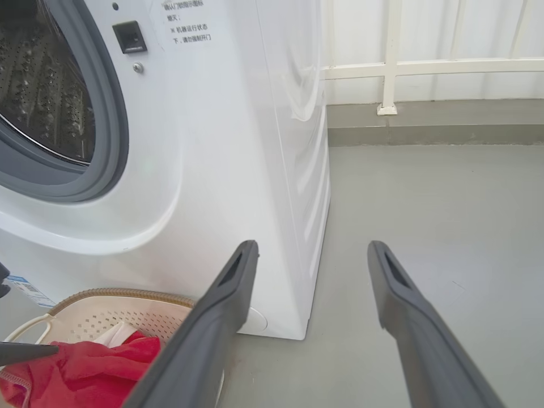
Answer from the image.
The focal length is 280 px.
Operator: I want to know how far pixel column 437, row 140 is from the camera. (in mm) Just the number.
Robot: 852
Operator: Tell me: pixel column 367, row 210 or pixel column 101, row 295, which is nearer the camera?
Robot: pixel column 101, row 295
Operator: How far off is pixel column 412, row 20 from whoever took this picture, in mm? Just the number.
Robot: 800
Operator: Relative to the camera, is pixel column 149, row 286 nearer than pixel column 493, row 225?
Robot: yes
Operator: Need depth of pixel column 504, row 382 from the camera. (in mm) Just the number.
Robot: 345
